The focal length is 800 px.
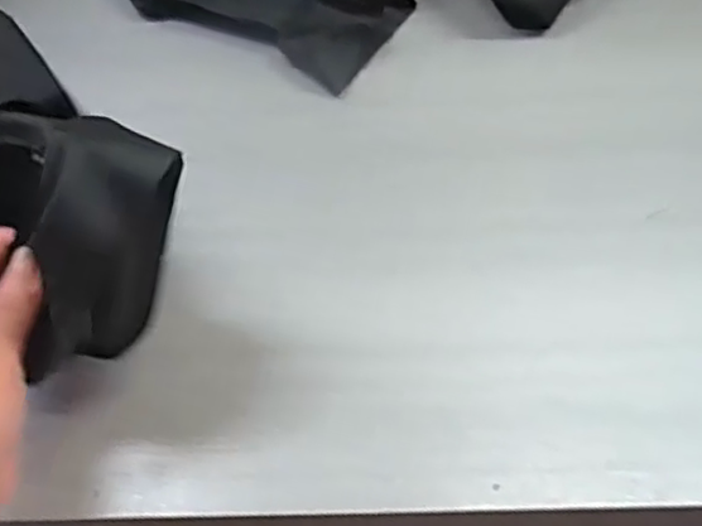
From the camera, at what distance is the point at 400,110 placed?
1.847 feet

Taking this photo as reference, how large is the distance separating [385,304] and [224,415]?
118 mm

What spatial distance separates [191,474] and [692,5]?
0.486 m

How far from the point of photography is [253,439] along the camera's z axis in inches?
17.72

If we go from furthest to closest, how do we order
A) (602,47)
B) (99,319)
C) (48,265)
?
(602,47) → (99,319) → (48,265)

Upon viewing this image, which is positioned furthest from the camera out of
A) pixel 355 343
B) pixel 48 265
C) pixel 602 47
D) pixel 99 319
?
pixel 602 47

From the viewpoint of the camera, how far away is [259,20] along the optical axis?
0.588m

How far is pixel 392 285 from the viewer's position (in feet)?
1.637

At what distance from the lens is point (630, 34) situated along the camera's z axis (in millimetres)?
594

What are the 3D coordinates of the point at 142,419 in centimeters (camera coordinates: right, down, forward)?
(-11.7, 8.6, 43.8)

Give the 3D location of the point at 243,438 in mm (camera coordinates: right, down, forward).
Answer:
(-62, 97, 450)

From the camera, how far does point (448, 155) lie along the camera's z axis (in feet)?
1.779

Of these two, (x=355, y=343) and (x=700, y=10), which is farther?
(x=700, y=10)

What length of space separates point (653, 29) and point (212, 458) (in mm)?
429

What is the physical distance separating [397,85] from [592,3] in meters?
0.173

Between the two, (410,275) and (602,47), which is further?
(602,47)

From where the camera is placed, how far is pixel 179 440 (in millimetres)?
441

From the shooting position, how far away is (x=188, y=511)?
0.425 metres

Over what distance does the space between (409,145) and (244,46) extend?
158 millimetres

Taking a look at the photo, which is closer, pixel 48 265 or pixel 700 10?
pixel 48 265

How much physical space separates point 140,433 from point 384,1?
35.9 centimetres

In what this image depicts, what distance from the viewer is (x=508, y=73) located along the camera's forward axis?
0.580 metres

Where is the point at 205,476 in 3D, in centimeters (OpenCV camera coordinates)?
(-8.1, 11.5, 43.6)
